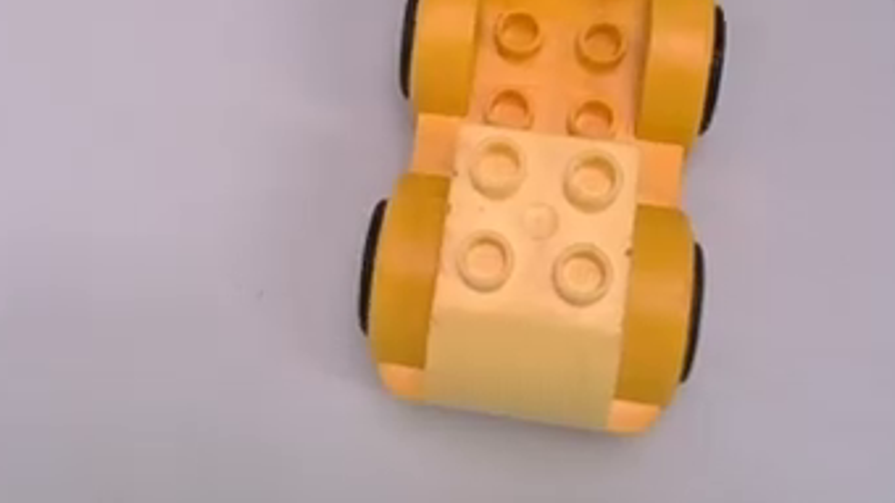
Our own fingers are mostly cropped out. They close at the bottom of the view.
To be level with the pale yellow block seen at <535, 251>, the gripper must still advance 3 in.
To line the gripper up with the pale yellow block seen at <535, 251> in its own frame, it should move 1 in to the right and 1 in down.
